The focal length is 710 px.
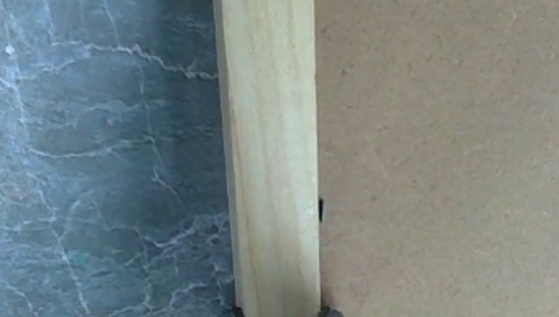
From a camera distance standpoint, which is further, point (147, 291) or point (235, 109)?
point (147, 291)

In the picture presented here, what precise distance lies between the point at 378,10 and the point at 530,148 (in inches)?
1.69

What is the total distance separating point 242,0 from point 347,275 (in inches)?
2.45

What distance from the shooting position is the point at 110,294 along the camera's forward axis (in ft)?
0.477

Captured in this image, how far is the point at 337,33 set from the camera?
0.433ft

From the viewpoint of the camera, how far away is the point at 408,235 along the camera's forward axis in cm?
14.7

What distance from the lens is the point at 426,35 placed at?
135 mm

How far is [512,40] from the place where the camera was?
13.7 centimetres

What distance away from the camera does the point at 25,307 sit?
143 mm

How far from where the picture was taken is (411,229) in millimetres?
147

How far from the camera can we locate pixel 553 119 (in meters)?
0.143

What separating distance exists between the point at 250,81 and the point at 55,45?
0.037 meters

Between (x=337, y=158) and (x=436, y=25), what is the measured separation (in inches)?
1.21

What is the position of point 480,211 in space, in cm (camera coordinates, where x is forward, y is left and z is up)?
(14.7, -4.2, -1.1)

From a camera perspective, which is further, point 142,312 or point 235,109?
point 142,312

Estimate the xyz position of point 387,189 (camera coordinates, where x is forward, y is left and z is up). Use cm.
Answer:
(14.4, -2.2, -0.7)

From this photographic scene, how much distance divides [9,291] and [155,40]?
0.058 meters

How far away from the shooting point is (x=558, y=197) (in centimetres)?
14.9

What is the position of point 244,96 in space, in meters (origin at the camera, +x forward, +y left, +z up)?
(0.120, 0.006, 0.010)

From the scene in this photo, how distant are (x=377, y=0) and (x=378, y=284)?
0.192 feet
